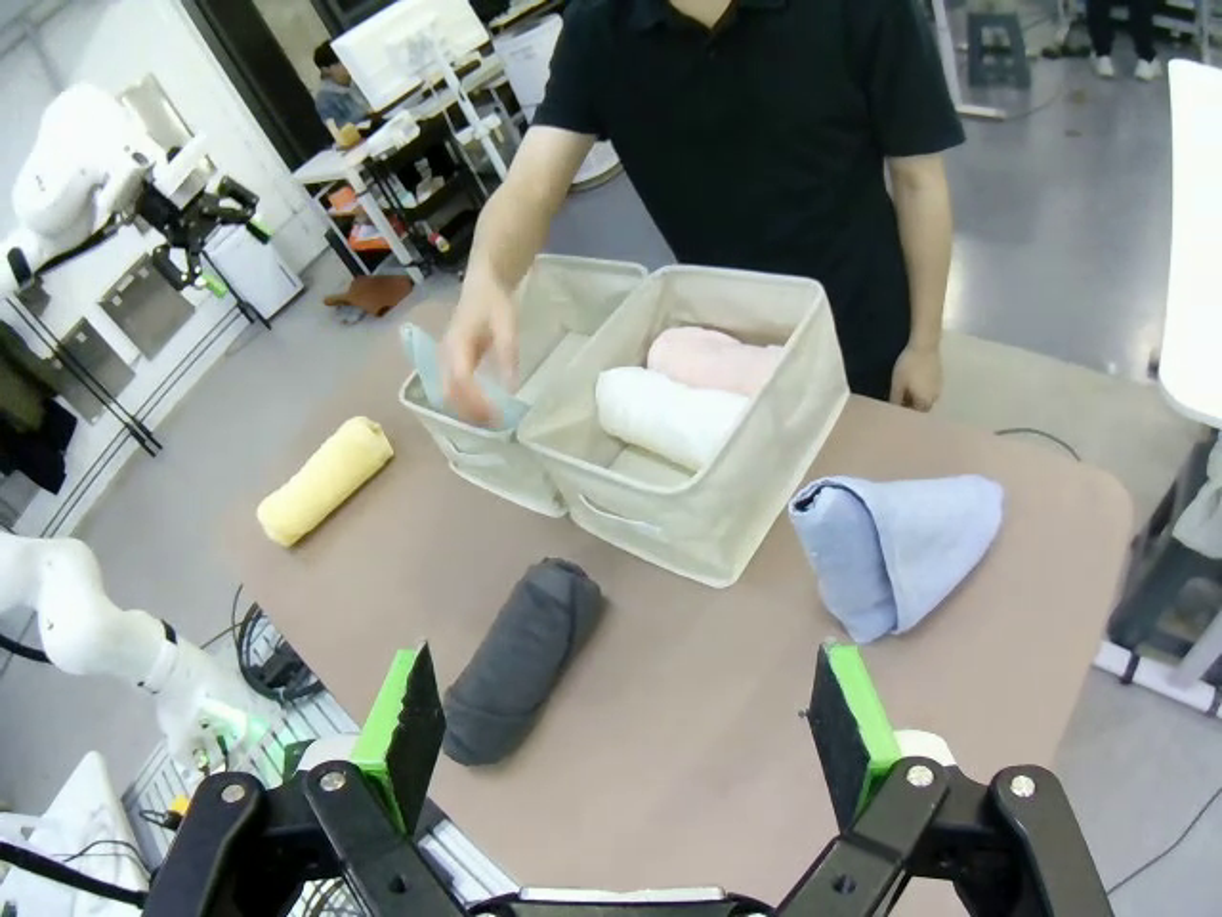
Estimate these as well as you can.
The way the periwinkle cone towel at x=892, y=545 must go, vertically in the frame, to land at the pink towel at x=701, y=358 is up.
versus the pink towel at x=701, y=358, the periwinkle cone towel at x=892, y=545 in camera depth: closer
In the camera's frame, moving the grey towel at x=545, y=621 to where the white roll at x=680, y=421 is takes 12.7 centimetres to the right, 18.4 centimetres up and 4.7 centimetres forward.
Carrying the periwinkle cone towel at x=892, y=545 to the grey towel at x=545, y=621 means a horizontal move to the left in the frame.
